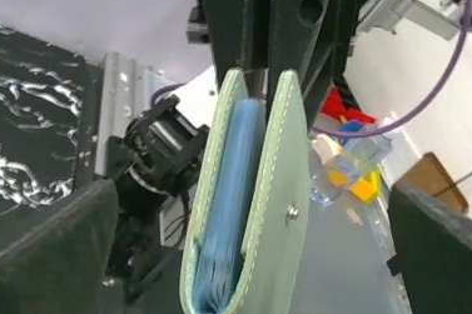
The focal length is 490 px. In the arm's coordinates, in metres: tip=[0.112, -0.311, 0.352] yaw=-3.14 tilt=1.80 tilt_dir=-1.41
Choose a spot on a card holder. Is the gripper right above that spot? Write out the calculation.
Card holder: at (262, 212)
Going straight down, the gripper lands at: (251, 195)
Gap right in the picture: about -0.004 m
Gap up in the picture: about -0.020 m
Picture right, in the arm's axes = (cos(yaw), sin(yaw)) = (cos(-3.14), sin(-3.14)) = (-1.000, -0.002)
Picture up, in the arm's axes = (-sin(yaw), cos(yaw)) = (0.002, -1.000)
Move = gap right * picture right + gap up * picture up = -0.004 * (-1.000, -0.002) + (-0.020) * (0.002, -1.000) = (0.004, 0.020) m
Target = tip + move = (0.112, -0.311) + (0.004, 0.020) = (0.116, -0.291) m
Distance to move = sqrt(0.004^2 + 0.020^2) = 0.02040 m
Lined up (within 0.02 m)? 0.02040 >= 0.02, so no
